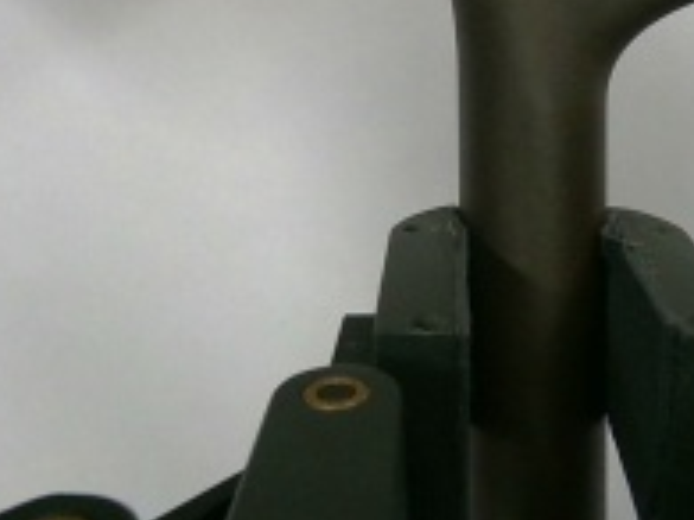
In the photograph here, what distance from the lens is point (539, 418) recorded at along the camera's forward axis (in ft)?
0.31

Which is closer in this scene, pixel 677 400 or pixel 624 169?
pixel 677 400

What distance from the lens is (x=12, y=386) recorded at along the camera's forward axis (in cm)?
17.9

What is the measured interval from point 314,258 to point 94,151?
6.4 centimetres

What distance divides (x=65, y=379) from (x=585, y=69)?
13.2 centimetres

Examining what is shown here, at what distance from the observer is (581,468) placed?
0.10 metres

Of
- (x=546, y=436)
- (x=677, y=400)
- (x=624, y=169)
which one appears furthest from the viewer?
(x=624, y=169)

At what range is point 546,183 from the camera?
3.77 inches

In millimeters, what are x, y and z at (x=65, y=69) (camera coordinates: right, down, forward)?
(-70, -48, 214)

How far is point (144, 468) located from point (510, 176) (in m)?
0.11

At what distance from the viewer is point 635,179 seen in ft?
0.55

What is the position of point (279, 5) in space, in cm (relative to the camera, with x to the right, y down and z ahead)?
(-1.6, -6.6, 20.9)

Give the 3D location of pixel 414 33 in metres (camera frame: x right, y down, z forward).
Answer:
(0.018, -0.057, 0.197)

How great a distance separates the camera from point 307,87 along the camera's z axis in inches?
7.72

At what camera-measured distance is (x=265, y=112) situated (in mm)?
196

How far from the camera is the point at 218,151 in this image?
19.4 centimetres

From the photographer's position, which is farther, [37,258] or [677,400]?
[37,258]

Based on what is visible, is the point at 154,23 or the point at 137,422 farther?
the point at 154,23

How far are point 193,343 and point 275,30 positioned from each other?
8.4 cm

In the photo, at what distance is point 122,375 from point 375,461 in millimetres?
121

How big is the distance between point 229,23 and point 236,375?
9.5 centimetres

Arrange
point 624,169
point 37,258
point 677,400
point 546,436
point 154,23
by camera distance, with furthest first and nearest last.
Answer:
point 154,23, point 37,258, point 624,169, point 546,436, point 677,400

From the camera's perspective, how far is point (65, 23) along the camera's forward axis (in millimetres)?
220
